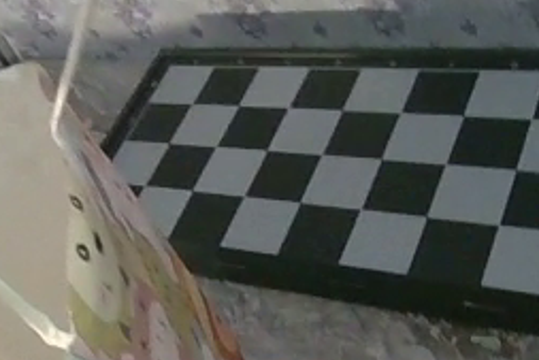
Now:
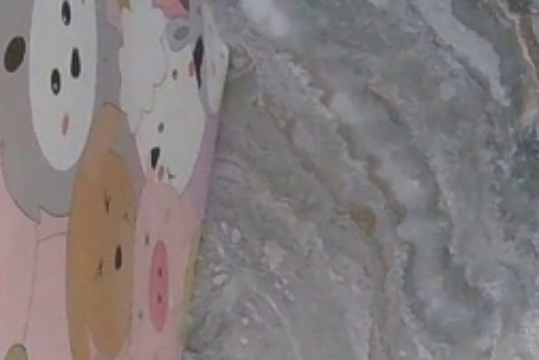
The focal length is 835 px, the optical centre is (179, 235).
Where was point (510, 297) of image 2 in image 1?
out of view
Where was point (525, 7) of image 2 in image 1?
out of view
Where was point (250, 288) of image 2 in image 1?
out of view
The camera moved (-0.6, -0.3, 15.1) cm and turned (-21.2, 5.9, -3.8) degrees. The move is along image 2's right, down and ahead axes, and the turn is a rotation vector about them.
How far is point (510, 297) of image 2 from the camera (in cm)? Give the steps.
Same point in image 1: out of view, so can't triangulate
Depth by eye ≈ 27.2 cm
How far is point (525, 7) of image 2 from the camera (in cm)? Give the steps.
Same point in image 1: out of view, so can't triangulate
Depth by eye ≈ 30.5 cm
